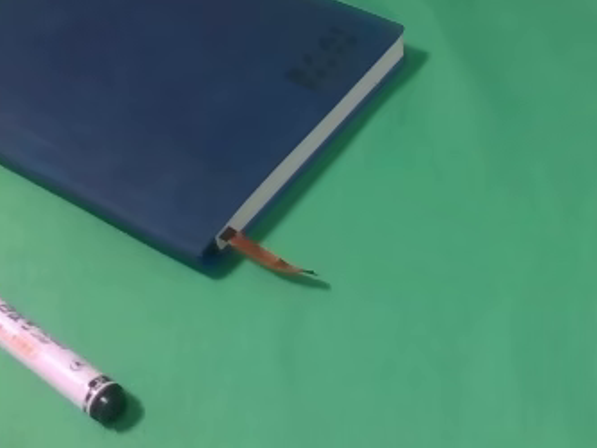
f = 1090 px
If I'm looking through this camera, how far away is the surface at (422, 273)? Use m. Format: JSON
=> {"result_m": 0.445}
distance from camera to the surface at (511, 198)? Use m. Format: JSON
=> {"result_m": 0.462}
Which of these is closer to the viewer: the surface at (20, 129) or the surface at (343, 284)? Format: JSON
=> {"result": "surface at (343, 284)"}
From this vantage point, how far off is the surface at (454, 219)? Use m. Format: JSON
=> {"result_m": 0.460}
depth of the surface at (484, 223)
Use m. Format: JSON
=> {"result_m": 0.456}
How far off is the surface at (156, 285) from whoever took this picture? Use m. Format: JSON
=> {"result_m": 0.464}
